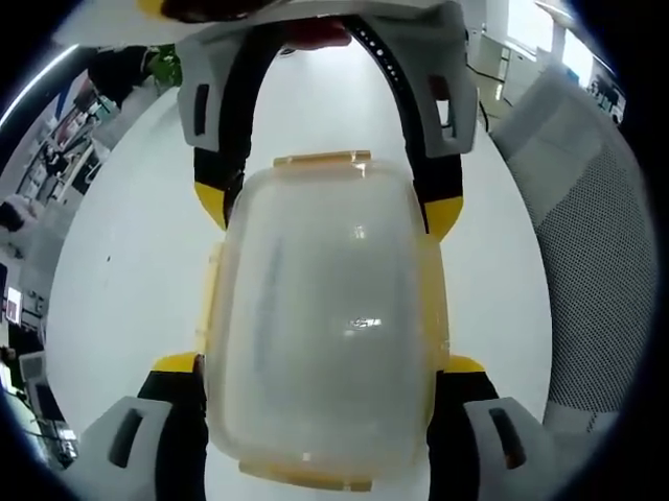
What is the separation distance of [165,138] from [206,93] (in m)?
0.480

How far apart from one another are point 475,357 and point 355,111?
0.322 meters

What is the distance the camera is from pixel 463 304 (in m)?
0.149

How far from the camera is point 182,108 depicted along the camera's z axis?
3.01 inches

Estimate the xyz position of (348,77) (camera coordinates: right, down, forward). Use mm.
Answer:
(41, -334, 324)

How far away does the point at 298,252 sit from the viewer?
17.5cm

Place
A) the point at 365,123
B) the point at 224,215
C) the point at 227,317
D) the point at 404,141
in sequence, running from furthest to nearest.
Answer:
the point at 365,123
the point at 404,141
the point at 227,317
the point at 224,215

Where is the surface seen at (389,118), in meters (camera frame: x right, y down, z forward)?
(0.084, -0.181, 0.251)

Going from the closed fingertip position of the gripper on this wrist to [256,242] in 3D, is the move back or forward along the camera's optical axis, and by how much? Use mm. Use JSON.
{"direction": "forward", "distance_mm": 56}

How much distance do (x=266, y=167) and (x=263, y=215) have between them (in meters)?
0.087

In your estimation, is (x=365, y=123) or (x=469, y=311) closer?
(x=469, y=311)

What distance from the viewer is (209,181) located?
114 millimetres

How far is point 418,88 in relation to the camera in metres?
0.063

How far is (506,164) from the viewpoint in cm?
20.0

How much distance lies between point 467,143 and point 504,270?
0.449ft

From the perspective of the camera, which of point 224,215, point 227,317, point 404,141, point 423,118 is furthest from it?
point 404,141

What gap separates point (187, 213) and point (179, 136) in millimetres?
267

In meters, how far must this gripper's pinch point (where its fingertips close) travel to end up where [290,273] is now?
0.062

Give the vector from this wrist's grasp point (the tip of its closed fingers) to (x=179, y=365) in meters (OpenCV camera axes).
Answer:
(-0.068, 0.003, -0.047)

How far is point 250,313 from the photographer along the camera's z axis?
16.2 cm

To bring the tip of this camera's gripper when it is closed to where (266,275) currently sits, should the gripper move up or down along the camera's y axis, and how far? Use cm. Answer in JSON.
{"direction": "up", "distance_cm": 3.3}

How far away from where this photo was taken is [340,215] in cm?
18.0

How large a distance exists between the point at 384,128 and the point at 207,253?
0.828 ft

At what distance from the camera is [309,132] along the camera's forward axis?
0.257 m

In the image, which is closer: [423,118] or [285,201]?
[423,118]

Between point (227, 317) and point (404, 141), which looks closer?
point (227, 317)

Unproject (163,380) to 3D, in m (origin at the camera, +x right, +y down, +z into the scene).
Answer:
(-0.069, 0.054, 0.062)
